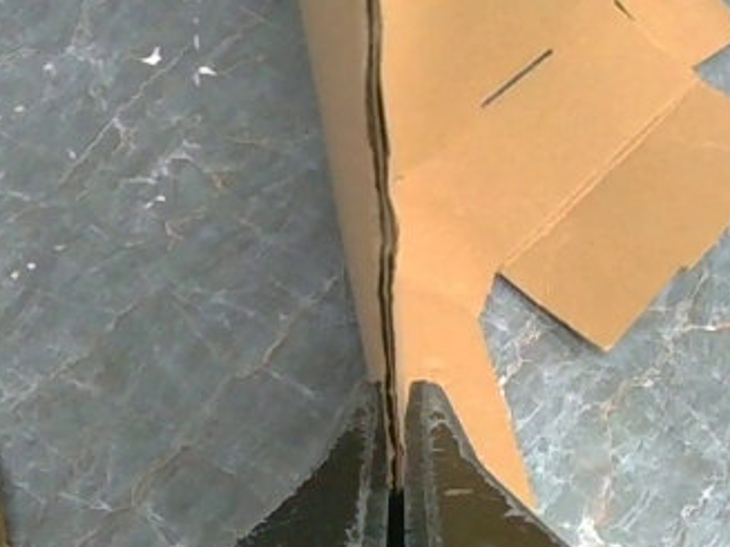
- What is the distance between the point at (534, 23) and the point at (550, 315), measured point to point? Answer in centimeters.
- 14.9 cm.
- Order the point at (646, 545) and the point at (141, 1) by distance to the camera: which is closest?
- The point at (646, 545).
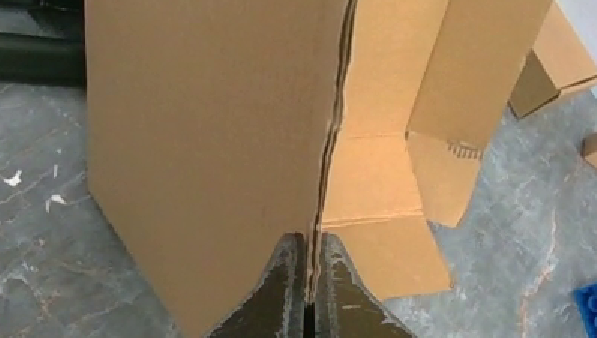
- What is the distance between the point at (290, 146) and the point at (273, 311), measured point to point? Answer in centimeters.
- 7.9 cm.
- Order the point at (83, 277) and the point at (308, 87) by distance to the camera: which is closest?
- The point at (308, 87).
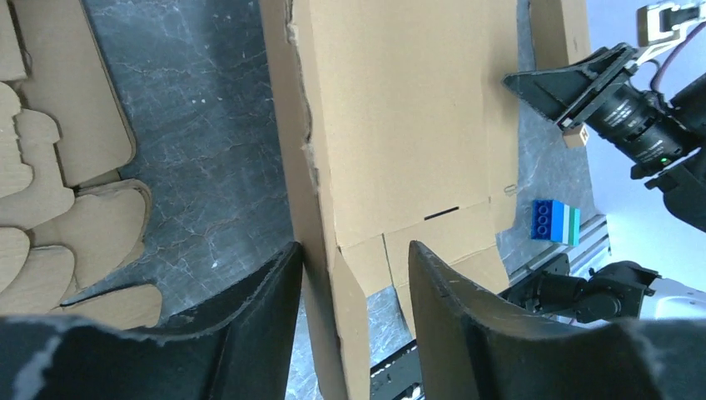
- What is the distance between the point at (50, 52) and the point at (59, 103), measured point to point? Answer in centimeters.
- 2.9 cm.
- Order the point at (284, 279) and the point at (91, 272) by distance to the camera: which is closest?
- The point at (284, 279).
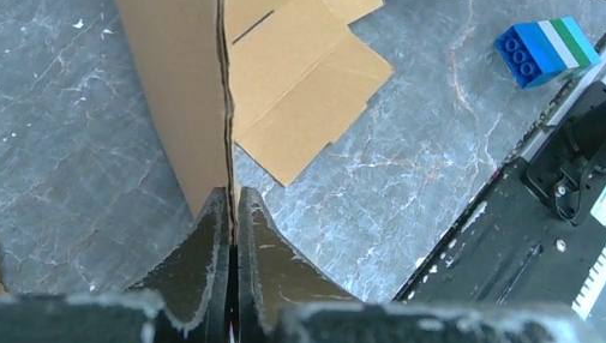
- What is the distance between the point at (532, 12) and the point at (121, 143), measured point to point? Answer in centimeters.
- 52.7 cm.
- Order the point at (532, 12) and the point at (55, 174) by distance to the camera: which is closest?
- The point at (55, 174).
